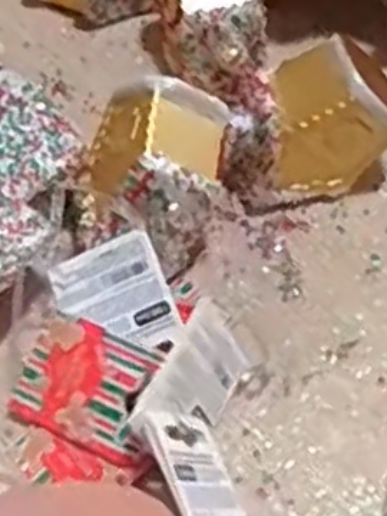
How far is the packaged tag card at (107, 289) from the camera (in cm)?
36.0
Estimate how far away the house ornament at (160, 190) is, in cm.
39.0
